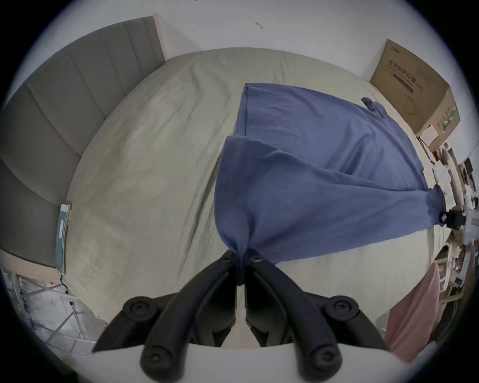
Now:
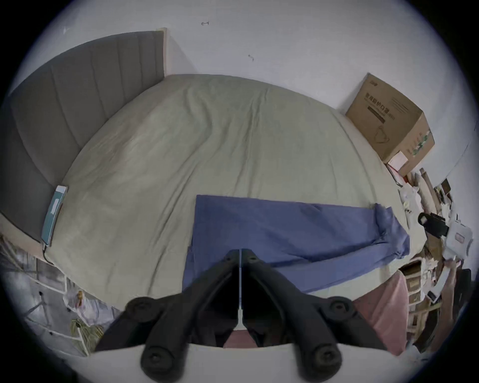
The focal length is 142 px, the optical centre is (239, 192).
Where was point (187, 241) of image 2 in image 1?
hidden
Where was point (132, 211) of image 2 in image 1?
[142, 228]
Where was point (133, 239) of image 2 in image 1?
[149, 266]
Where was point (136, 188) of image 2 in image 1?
[143, 194]
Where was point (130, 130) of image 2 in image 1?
[131, 121]
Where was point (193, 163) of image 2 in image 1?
[216, 150]
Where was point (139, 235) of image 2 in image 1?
[156, 262]
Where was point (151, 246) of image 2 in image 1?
[173, 276]
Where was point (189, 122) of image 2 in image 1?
[202, 97]
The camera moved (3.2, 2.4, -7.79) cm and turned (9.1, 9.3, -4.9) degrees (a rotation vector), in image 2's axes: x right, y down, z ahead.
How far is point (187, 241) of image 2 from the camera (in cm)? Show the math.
Same point in image 1: hidden, so can't triangulate
Depth ≈ 19.6 cm
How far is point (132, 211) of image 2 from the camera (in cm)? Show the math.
Same point in image 1: (142, 228)
Lens distortion: too large to triangulate
Depth ≈ 20.0 cm
